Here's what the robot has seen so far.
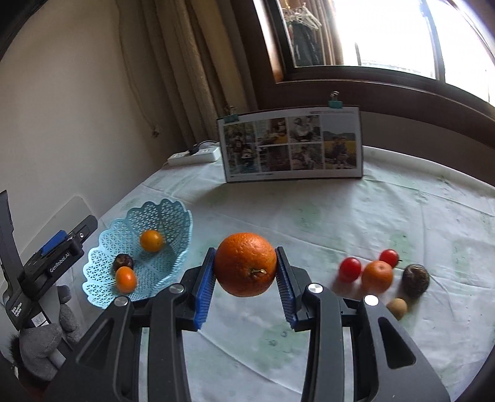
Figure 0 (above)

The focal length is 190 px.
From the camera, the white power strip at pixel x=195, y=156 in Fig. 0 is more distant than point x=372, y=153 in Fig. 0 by 194 millimetres.
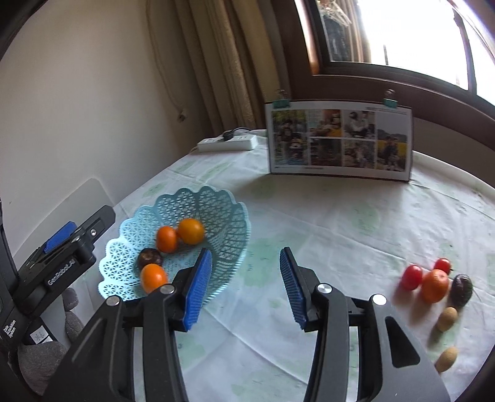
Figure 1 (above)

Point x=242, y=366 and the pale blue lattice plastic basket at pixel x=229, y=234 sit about 163 millimetres from each other.
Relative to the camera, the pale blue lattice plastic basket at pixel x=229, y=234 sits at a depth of 246 millimetres.
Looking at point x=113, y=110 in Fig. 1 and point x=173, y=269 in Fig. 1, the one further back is point x=113, y=110 in Fig. 1.
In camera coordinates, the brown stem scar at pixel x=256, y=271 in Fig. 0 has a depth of 96 millimetres.
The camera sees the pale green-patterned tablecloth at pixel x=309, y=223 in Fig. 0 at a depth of 275 millimetres.
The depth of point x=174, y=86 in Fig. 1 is 699 millimetres.
